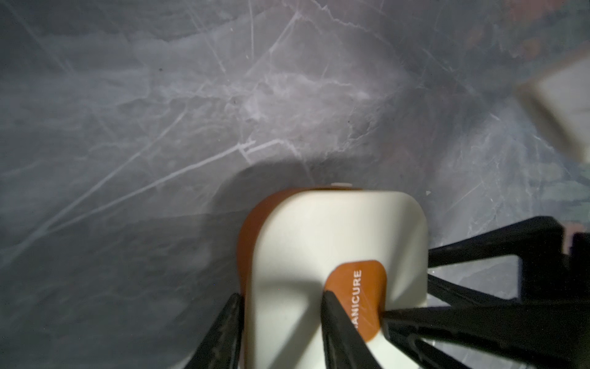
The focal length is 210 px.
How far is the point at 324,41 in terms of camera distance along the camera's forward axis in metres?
0.11

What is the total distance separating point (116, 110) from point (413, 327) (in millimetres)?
143

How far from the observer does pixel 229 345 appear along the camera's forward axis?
0.07 m

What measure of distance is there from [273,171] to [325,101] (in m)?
0.05

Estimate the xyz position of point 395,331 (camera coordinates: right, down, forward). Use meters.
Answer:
(0.050, 0.062, 0.093)

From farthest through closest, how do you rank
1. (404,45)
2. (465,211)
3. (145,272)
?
(465,211), (404,45), (145,272)

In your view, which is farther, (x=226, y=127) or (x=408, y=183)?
(x=408, y=183)

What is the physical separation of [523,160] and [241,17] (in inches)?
11.49

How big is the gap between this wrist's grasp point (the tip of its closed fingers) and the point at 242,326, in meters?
0.02

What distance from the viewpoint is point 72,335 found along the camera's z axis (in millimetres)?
73

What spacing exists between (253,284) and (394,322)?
67 mm

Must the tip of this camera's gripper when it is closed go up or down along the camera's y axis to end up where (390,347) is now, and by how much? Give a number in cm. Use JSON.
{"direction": "down", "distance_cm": 2.3}

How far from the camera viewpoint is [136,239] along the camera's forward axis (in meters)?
0.08

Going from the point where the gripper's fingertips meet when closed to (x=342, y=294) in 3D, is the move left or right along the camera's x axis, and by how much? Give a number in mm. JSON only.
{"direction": "right", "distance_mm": 23}

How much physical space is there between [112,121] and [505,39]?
306mm

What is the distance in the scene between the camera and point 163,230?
3.26 inches

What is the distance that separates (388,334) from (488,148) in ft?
0.61

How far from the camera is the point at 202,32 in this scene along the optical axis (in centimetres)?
8.6

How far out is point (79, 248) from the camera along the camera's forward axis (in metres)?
0.07

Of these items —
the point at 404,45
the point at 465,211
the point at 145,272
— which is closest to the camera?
the point at 145,272

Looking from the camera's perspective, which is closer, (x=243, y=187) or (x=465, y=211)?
(x=243, y=187)

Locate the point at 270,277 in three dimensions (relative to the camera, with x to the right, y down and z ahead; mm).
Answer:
(-6, 31, 74)

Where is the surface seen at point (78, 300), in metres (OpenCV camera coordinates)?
(-0.074, 0.039, 0.073)

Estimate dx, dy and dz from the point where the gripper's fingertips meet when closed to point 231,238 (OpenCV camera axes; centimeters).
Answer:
(-2.5, -2.8, -0.2)

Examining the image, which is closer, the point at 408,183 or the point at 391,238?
the point at 391,238

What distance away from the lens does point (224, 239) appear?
0.09 metres

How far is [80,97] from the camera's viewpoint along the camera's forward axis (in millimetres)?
72
